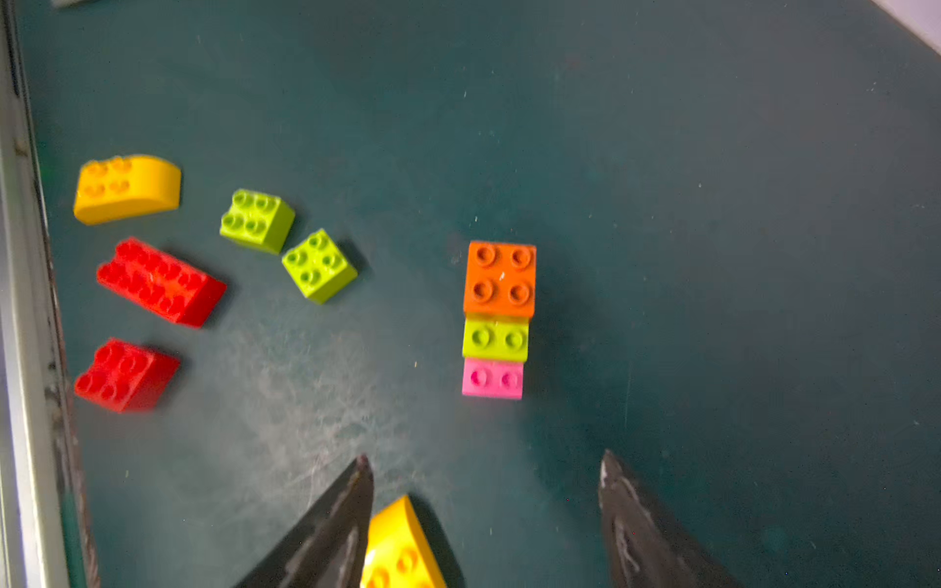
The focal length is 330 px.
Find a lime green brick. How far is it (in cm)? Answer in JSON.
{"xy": [260, 217], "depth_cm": 23.2}
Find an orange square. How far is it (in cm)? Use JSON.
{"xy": [501, 264], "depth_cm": 15.6}
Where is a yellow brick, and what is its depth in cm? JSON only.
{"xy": [125, 186], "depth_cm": 23.9}
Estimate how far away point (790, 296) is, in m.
0.234
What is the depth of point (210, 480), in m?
0.200
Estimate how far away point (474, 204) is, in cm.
25.7
